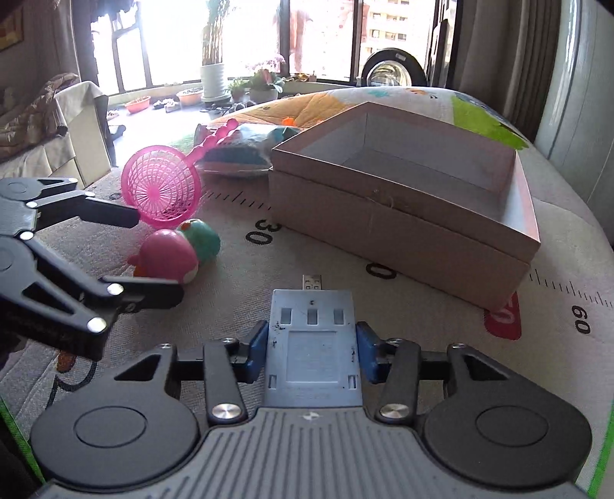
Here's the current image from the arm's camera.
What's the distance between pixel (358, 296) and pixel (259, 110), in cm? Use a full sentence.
Between pixel (358, 296) and pixel (259, 110), the distance is 42.4 centimeters.
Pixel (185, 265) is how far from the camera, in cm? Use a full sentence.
In camera coordinates, pixel (185, 265) has a depth of 17.5 centimeters.
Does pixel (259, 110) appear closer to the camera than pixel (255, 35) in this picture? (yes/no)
Yes
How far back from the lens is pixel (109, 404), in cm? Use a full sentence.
The depth of pixel (109, 404) is 4.9 centimeters.
